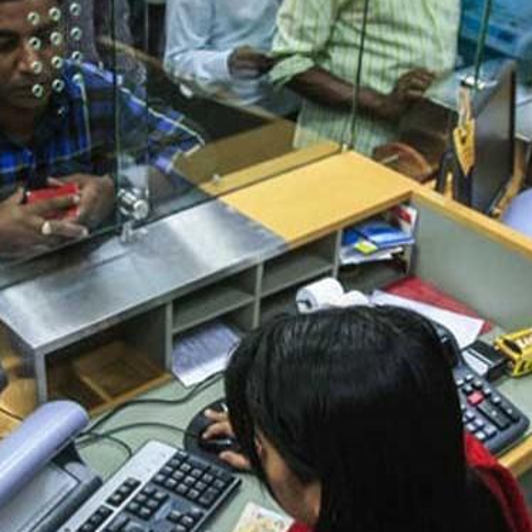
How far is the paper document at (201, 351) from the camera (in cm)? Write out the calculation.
Endpoints: (170, 368), (240, 339)
Physical span ≈ 13.4 cm
Span in the image = sqrt((240 - 170)^2 + (368 - 339)^2) = 76 px
Focal length ≈ 940 px
Depth = focal length * physical span / span in the image = 940 * 13.4 / 76 = 165.7 cm
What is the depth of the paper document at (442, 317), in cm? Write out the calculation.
Endpoints: (368, 297), (482, 332)
Physical span ≈ 22.9 cm
Span in the image = sqrt((482 - 368)^2 + (332 - 297)^2) = 119 px
Depth = focal length * physical span / span in the image = 940 * 22.9 / 119 = 180.9 cm
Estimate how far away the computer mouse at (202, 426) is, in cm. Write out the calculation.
Endpoints: (204, 407), (221, 460)
Physical span ≈ 8.7 cm
Span in the image = sqrt((221 - 204)^2 + (460 - 407)^2) = 56 px
Depth = focal length * physical span / span in the image = 940 * 8.7 / 56 = 146.0 cm
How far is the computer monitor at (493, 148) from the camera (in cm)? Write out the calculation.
Endpoints: (501, 68), (493, 215)
Physical span ≈ 32.0 cm
Span in the image = sqrt((501 - 493)^2 + (215 - 68)^2) = 147 px
Depth = focal length * physical span / span in the image = 940 * 32.0 / 147 = 204.6 cm
